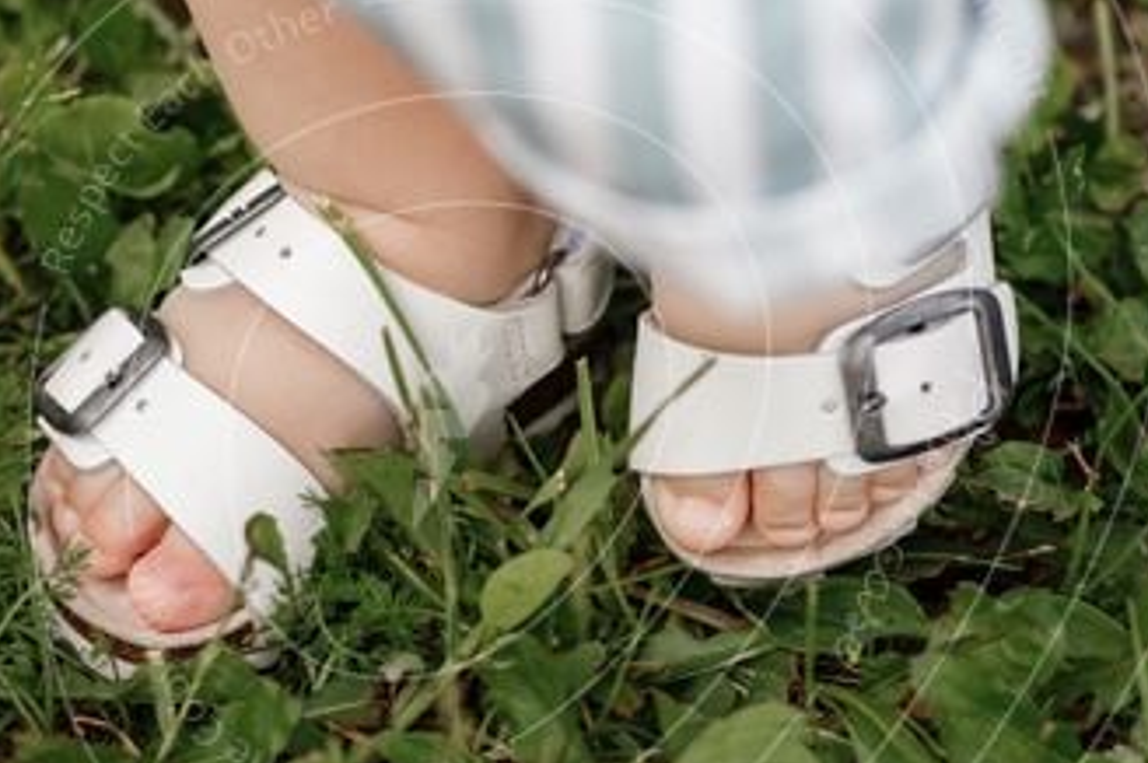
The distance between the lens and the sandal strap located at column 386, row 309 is 77.8 cm.
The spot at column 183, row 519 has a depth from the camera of 77.8 cm.
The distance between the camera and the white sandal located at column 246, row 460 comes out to 78.0 cm.
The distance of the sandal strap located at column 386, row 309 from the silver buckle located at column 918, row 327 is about 8.8 cm.
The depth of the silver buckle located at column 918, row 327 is 75.6 cm.
